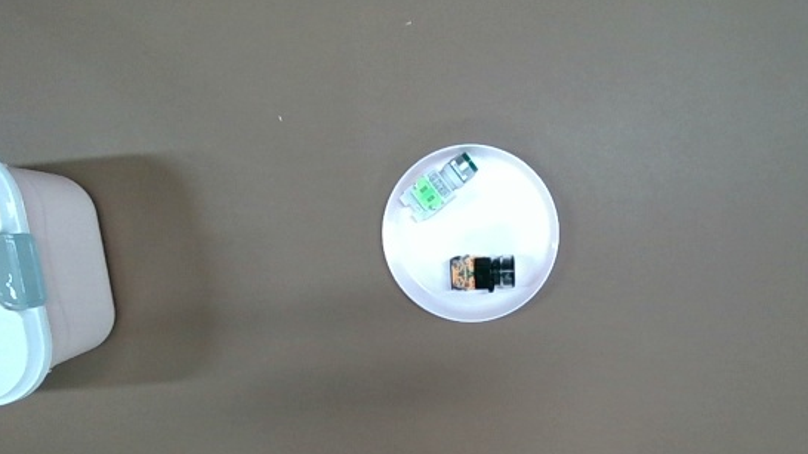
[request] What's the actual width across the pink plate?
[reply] 7.3 in
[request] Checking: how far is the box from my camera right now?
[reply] 19.5 in
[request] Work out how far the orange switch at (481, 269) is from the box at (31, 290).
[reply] 16.1 in
